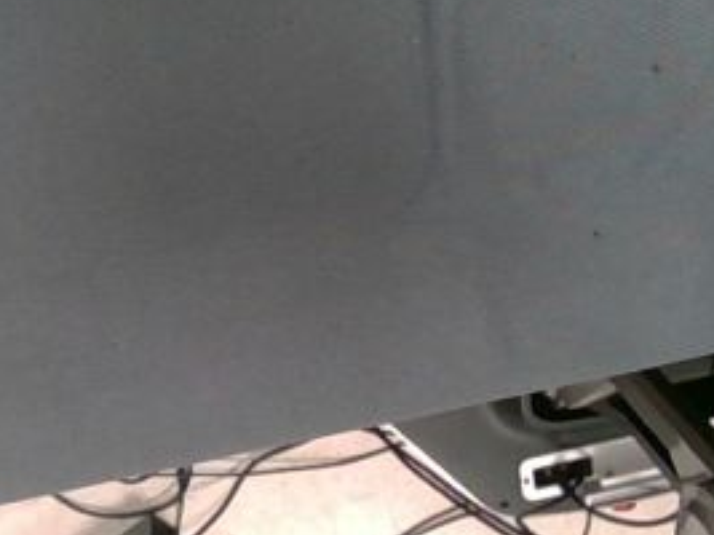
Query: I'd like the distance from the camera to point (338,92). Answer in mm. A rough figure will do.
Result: 215 mm
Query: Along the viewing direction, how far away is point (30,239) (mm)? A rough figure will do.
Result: 219 mm
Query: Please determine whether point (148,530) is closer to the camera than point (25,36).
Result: no
